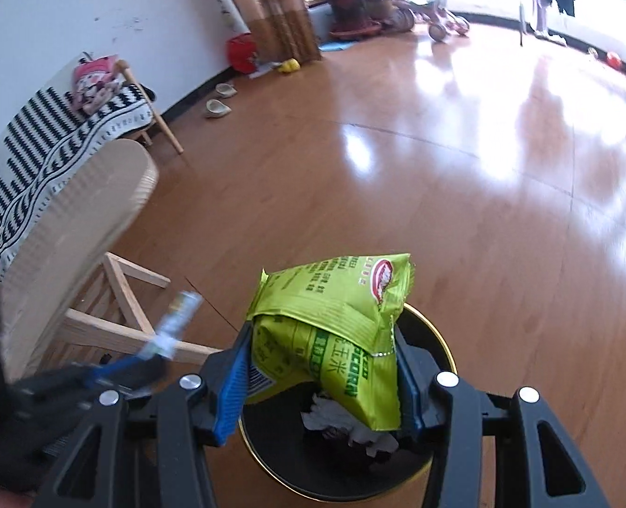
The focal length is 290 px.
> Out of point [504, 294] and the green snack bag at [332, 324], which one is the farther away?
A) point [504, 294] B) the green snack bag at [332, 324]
A
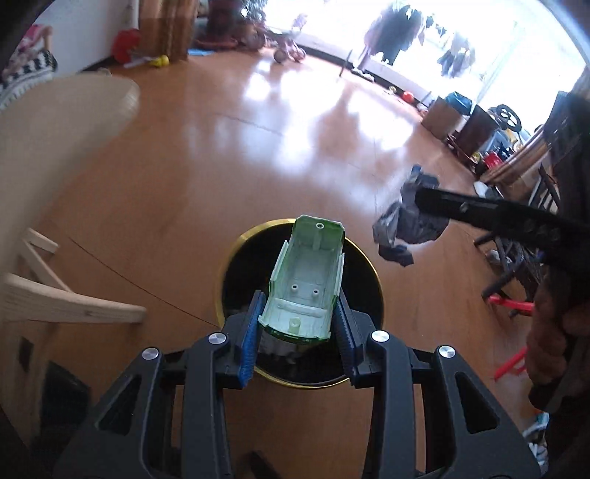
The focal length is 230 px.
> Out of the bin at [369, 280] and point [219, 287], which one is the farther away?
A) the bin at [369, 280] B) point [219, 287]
A
